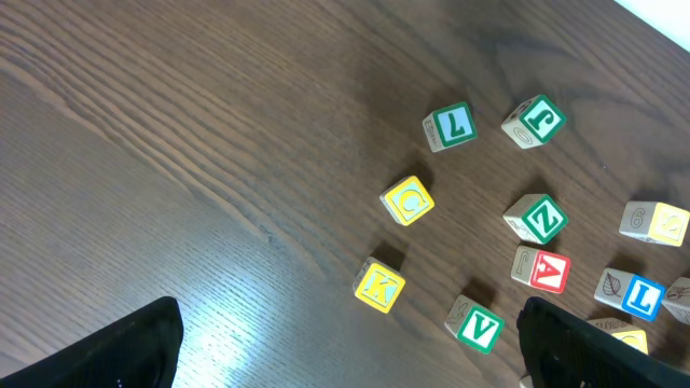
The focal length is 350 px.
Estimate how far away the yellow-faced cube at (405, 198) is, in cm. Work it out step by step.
Physical size ≈ 3.2 cm
Edges: (395, 183), (419, 217)
Apparent size = √((419 - 395)² + (217 - 183)²) = 42 px
Depth = focal length · physical size / apparent size = 350 · 3.2 / 42 = 26.7 cm
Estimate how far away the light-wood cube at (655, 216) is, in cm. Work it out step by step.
Physical size ≈ 3.2 cm
Edges: (648, 241), (660, 203)
Apparent size = √((660 - 648)² + (241 - 203)²) = 40 px
Depth = focal length · physical size / apparent size = 350 · 3.2 / 40 = 28.0 cm
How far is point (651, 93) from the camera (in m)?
0.313
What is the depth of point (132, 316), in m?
0.078
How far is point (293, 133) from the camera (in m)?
0.296
